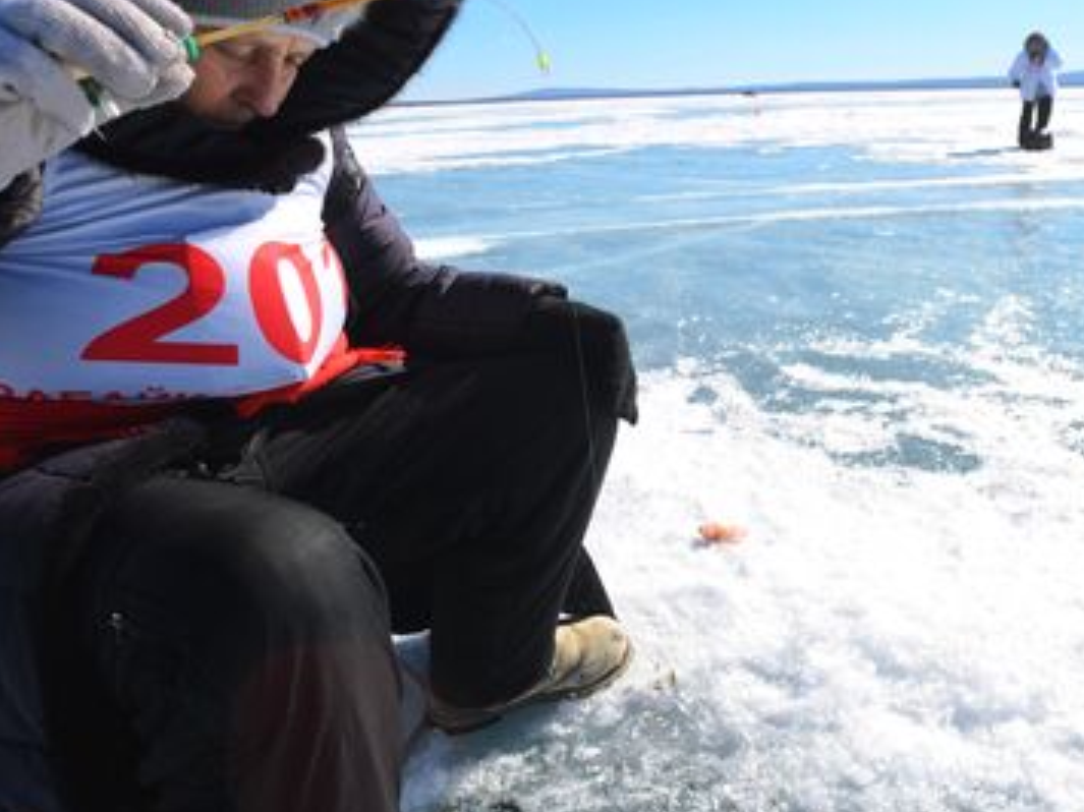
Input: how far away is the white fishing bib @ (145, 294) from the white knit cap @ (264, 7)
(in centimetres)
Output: 28.2 centimetres
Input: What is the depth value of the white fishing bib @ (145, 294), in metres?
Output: 1.083 metres
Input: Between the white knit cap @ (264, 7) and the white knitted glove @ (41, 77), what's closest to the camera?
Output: the white knitted glove
